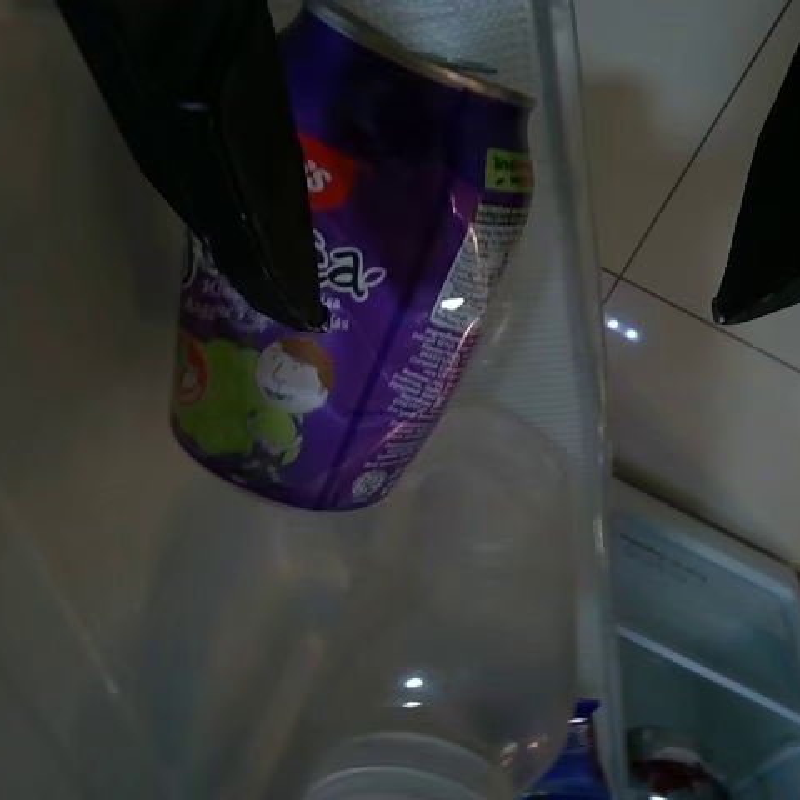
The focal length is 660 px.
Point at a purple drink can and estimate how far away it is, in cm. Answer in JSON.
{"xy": [314, 420], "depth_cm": 12.9}
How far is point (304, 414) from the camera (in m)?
0.129
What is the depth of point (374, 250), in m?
0.115
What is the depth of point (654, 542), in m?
0.761
